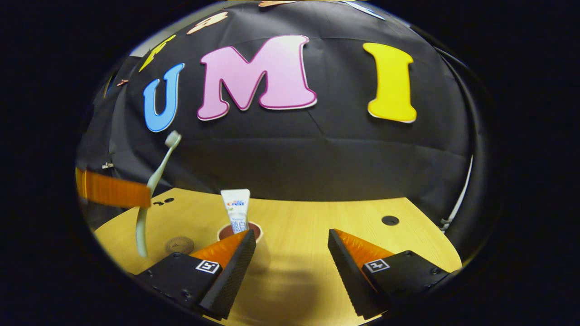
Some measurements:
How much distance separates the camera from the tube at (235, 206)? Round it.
~21 cm
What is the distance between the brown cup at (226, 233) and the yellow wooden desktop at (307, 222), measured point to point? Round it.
~22 cm
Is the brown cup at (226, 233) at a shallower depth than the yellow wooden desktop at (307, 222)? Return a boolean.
true
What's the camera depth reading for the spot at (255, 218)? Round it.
~39 cm
